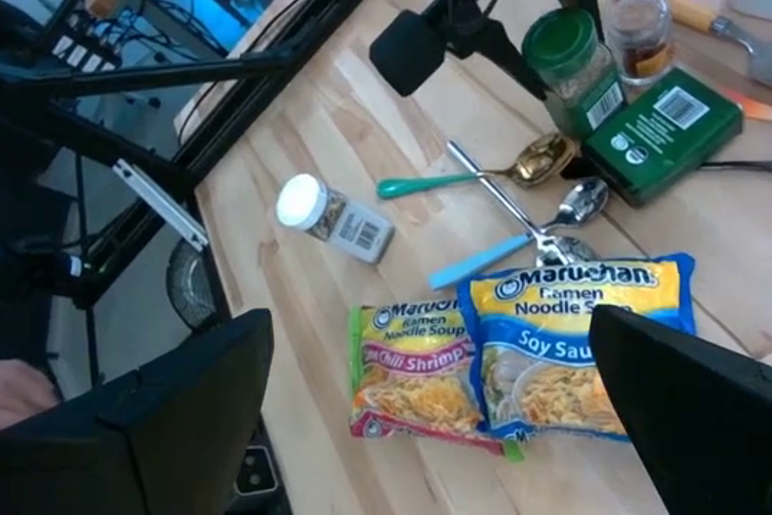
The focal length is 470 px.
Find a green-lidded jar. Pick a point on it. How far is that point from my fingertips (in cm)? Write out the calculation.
Where the fingertips would meet: pixel (444, 333), depth ≈ 10.9 cm
Green-lidded jar: pixel (568, 56), depth ≈ 28.1 cm
Ahead = object depth - fingertip depth = 28.1 - 10.9 = 17.2 cm
Right of the fingertips ≈ 9.1 cm
Down from the fingertips ≈ -13.7 cm
Straight-line distance = √(ahead² + right² + down²) = √(17.2² + 9.1² + (-13.7)²) = 23.8 cm
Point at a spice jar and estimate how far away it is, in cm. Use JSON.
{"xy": [316, 210], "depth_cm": 36.7}
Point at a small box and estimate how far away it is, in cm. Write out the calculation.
Location: (651, 146)
Edge pixels: (637, 101), (691, 170)
Span in the image = √((691 - 637)² + (170 - 101)²) = 88 px
Real span ≈ 6.0 cm
Distance from the camera = focal length · real span / span in the image = 470 · 6.0 / 88 = 32.0 cm
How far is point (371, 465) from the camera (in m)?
0.384
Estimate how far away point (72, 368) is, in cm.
246.5
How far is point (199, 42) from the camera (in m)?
1.541
